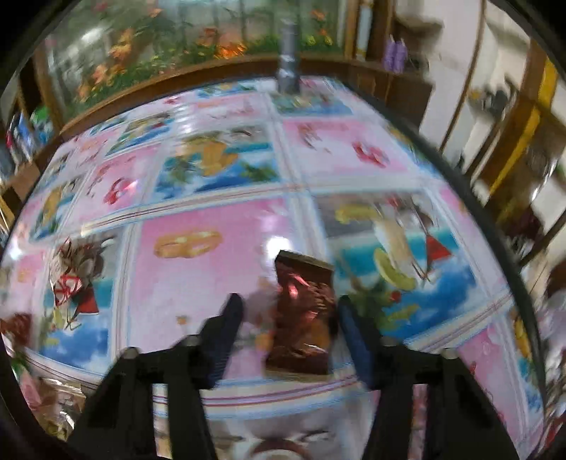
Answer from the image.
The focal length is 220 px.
From the viewpoint of this photo, the point at [390, 311] is 12.4 cm away.
Relative to the camera, the point at [201, 266] sits at a depth of 14.0 cm.
Of the point at [190, 313] and the point at [342, 224], the one in front from the camera's view is the point at [190, 313].
The camera is separated from the point at [421, 226] by 16.5 cm.
The camera is separated from the point at [265, 377] by 10.3 cm.
The distance of the point at [190, 313] from the point at [201, 266] is about 3.4 cm.
As far as I can tell, the point at [432, 148] is 23.4 cm from the camera.
